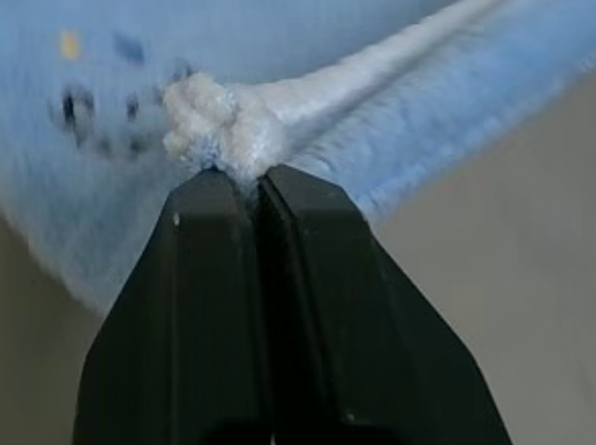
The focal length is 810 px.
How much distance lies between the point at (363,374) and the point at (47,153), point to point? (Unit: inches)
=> Around 4.4 in
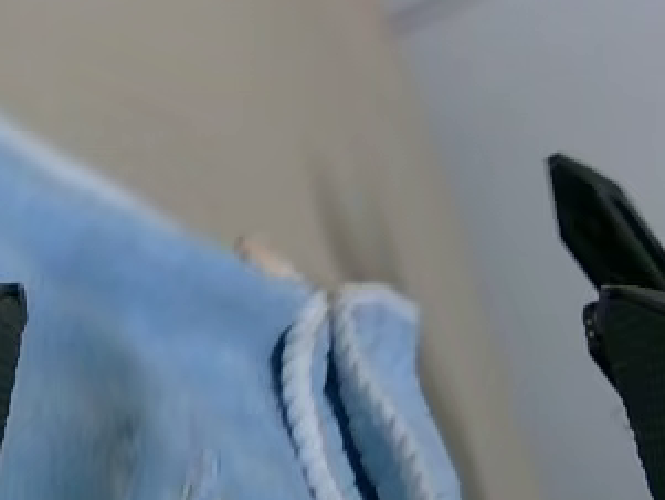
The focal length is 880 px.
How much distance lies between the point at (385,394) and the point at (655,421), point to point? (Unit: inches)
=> Around 7.7 in
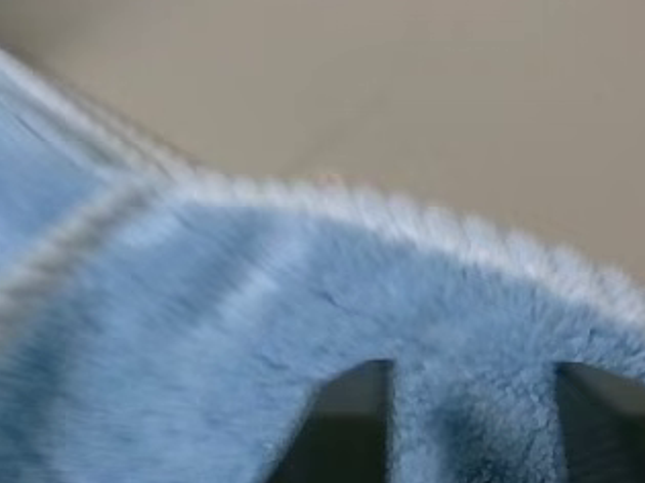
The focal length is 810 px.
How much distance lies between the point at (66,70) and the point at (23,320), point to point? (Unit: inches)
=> Around 3.5 in
